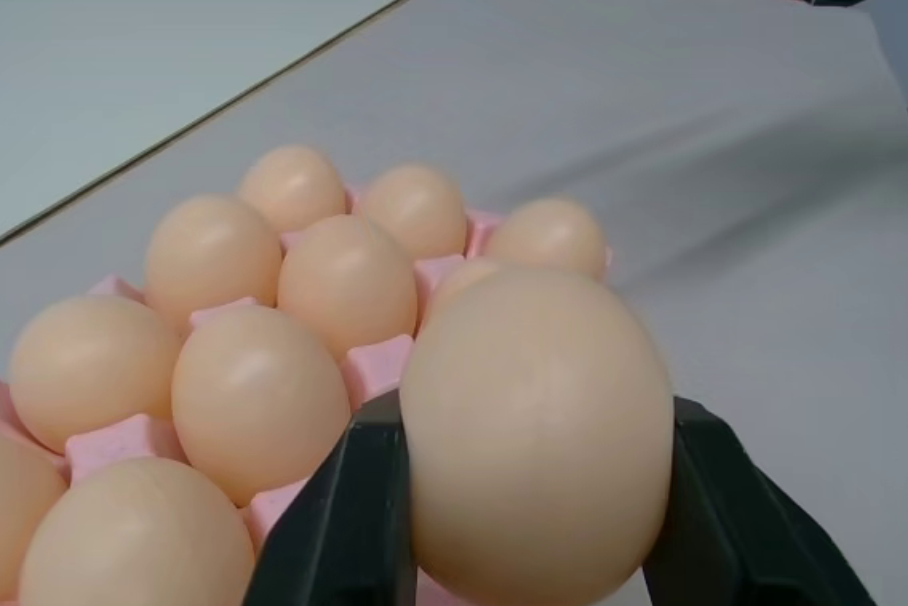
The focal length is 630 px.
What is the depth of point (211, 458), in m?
0.126
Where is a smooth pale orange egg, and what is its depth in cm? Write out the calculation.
Position in the image: (349, 287)
Edges: (298, 241), (403, 333)
Size in pixels = sqrt((403 - 298)**2 + (333 - 241)**2) = 140 px
True size ~ 3.7 cm
Distance from the camera = focal length * true size / size in pixels = 630 * 3.7 / 140 = 16.6 cm
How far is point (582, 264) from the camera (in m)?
0.185
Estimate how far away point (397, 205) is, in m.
0.197
